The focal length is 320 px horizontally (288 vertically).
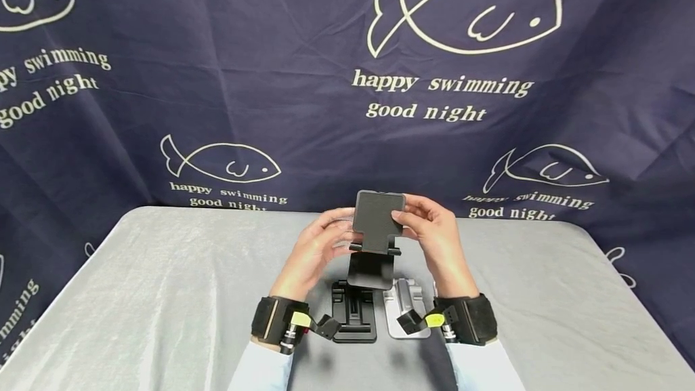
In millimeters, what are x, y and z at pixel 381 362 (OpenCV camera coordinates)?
(50, 276, 458)

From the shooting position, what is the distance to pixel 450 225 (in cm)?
40.5

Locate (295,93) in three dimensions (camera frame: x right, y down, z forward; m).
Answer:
(-0.079, -0.171, 0.489)

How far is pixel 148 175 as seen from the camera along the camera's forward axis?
669 mm

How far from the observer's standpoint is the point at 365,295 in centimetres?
53.1

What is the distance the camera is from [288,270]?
39.4 centimetres

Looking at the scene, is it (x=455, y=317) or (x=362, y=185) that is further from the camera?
(x=362, y=185)

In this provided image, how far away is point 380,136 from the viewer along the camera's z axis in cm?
54.3

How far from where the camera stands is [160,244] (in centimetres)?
60.4

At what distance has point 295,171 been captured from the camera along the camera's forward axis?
23.84 inches

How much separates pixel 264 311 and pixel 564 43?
545 millimetres

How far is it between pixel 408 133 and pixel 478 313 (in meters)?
0.322

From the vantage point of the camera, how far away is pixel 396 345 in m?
0.479

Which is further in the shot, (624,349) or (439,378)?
(624,349)

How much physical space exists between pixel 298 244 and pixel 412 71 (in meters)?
0.314

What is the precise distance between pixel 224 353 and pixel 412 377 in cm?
28.0

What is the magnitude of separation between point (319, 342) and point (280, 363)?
13.0 centimetres

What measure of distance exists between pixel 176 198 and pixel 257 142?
296mm

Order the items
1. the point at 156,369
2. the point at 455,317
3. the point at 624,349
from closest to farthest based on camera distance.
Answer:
the point at 455,317 < the point at 156,369 < the point at 624,349

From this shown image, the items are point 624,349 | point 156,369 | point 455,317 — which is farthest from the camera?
point 624,349

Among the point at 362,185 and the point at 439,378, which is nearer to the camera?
the point at 439,378

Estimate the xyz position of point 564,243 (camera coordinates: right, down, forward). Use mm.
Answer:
(452, 112, 681)

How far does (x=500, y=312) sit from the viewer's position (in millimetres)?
544
